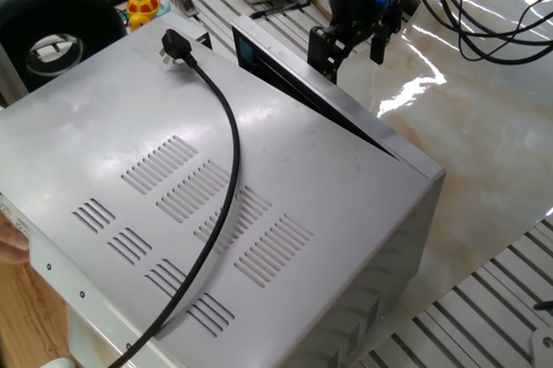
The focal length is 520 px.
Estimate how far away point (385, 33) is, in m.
0.718
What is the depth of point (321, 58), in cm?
65.7
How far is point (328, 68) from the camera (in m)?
0.686
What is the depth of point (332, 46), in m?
0.681
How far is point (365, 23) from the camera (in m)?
0.674
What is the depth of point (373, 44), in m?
0.749
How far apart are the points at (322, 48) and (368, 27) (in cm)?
7.9
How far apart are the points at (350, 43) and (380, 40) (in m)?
0.080
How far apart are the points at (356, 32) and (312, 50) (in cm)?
6.0
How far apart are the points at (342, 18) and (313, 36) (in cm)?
4.2
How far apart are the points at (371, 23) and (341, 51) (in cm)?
5.2
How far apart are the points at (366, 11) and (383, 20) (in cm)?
11.3
